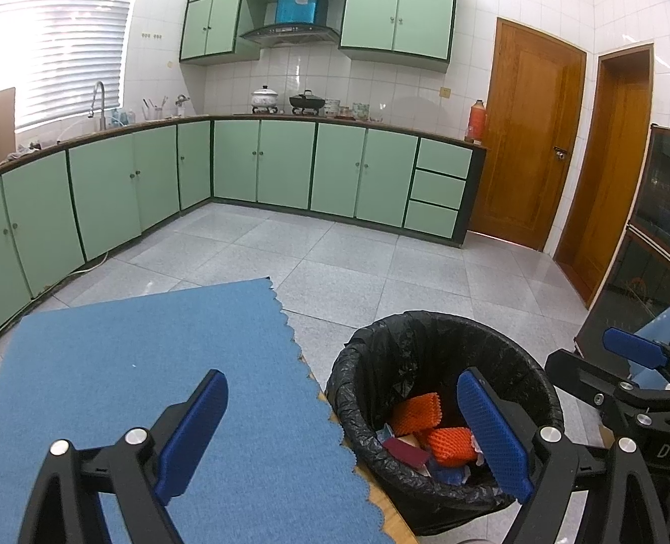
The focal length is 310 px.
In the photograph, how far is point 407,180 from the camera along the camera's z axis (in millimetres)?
2003

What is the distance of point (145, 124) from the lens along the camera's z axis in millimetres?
1535

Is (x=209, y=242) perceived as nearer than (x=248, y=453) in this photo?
No

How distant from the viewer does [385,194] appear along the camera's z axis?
2095 mm

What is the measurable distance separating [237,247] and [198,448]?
1.82m

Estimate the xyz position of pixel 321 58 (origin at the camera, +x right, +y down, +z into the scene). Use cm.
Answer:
(-12.6, -183.2, 217.3)

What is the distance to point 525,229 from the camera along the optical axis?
2.35 metres

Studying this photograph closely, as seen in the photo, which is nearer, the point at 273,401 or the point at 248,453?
the point at 248,453

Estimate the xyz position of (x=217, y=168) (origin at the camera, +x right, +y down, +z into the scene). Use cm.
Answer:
(-98.4, -87.1, 235.0)

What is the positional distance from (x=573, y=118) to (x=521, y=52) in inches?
27.87

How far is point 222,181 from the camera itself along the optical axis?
7.845 feet

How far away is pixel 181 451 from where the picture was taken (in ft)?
0.22

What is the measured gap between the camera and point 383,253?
6.260 ft

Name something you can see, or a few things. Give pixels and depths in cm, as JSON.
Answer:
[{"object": "wooden door", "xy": [529, 134], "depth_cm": 199.8}, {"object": "bench", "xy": [405, 541], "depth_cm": 21.3}]

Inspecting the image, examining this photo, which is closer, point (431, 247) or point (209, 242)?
point (209, 242)

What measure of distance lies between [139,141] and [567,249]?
3.38m

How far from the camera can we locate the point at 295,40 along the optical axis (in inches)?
79.15

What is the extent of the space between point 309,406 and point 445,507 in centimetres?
19.8
